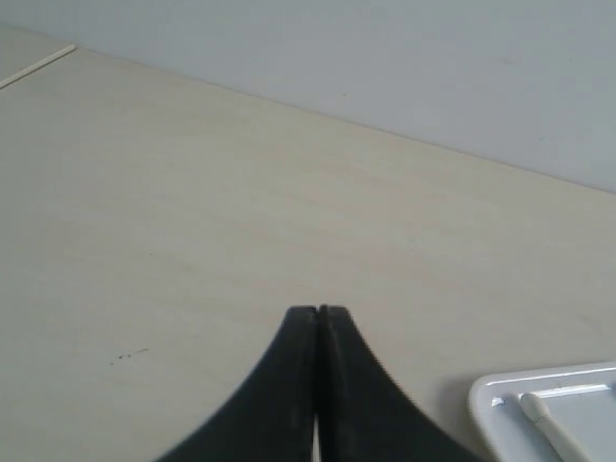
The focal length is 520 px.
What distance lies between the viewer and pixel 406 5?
0.56 m

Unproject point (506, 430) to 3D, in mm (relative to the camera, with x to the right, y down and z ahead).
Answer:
(125, 125, 339)

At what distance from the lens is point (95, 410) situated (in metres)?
0.29

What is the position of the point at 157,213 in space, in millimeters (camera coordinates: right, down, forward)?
(-125, -14, 440)

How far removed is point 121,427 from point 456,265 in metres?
0.30

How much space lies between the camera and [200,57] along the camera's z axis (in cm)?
65.4

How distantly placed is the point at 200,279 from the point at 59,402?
124mm

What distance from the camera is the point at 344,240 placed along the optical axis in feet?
1.53

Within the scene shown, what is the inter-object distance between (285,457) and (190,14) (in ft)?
2.09

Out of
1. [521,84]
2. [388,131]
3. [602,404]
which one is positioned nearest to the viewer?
[602,404]

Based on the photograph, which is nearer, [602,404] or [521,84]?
[602,404]

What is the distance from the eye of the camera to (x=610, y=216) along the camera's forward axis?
2.013ft

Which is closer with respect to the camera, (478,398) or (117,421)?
(117,421)

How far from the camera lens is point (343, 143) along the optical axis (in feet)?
2.04

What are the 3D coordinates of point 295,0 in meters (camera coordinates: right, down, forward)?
(-0.014, -0.260, 0.584)

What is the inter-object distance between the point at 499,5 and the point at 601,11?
0.10 meters

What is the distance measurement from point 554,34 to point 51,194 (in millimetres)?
517

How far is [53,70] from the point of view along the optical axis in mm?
612

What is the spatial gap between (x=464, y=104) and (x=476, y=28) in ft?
0.30

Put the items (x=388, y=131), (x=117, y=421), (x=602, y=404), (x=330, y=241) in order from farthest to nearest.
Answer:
(x=388, y=131) > (x=330, y=241) > (x=602, y=404) > (x=117, y=421)

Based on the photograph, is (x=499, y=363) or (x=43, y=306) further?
(x=499, y=363)

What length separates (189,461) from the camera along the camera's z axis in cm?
6.4

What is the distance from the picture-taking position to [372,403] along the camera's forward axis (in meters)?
0.08
